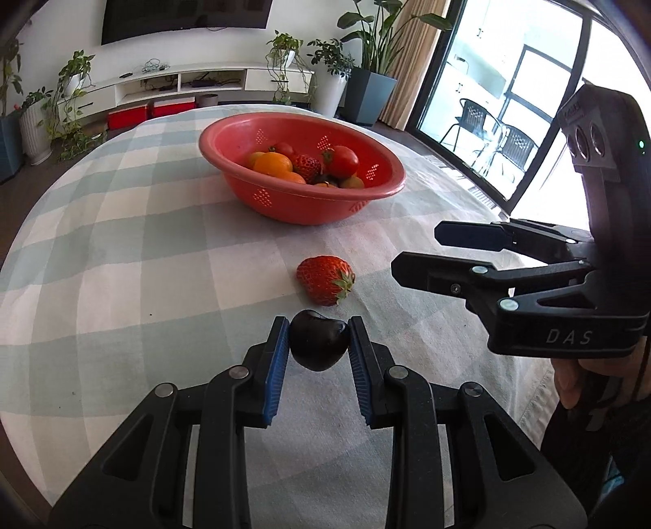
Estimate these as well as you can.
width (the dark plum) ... 27 mm
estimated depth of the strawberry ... 152 mm
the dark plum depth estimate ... 106 mm
